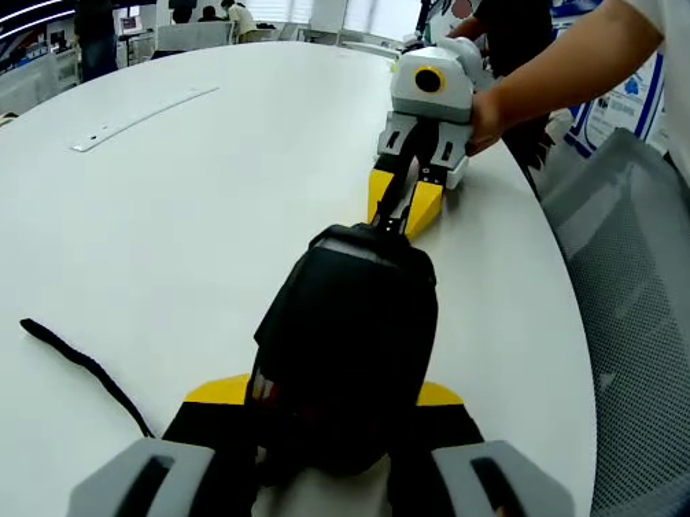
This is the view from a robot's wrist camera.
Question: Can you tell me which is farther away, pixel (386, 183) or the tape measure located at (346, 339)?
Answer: Pixel (386, 183), I'd say.

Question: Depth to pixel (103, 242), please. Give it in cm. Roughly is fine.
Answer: I'd say 15 cm.

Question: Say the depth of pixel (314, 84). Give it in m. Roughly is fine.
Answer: Maybe 0.54 m.

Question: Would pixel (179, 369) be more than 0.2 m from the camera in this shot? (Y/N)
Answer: N

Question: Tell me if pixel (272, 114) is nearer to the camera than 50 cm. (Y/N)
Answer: Y

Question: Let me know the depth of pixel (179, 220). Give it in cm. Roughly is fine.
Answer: About 19 cm.

